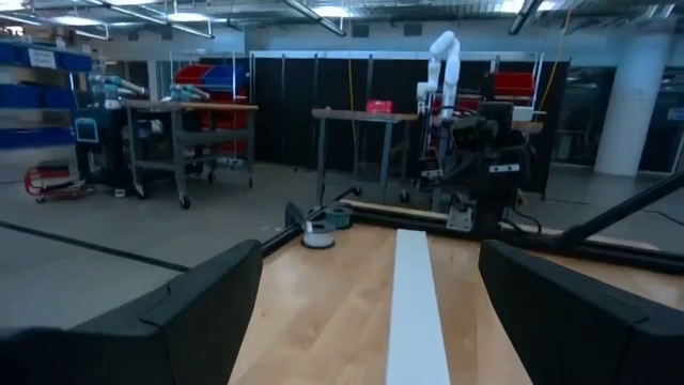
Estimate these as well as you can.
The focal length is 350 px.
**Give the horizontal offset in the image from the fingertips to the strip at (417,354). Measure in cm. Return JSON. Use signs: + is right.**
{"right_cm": 6.1}

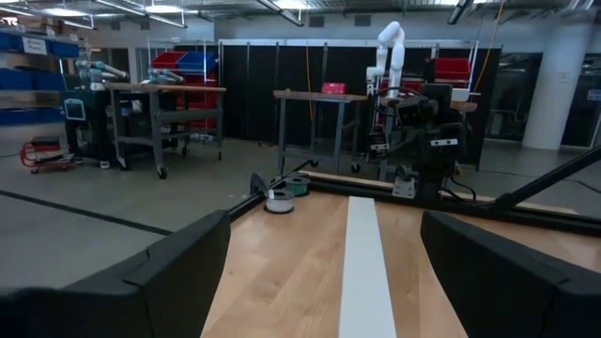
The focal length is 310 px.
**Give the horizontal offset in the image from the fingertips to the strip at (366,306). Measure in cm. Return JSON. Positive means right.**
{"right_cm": 5.6}

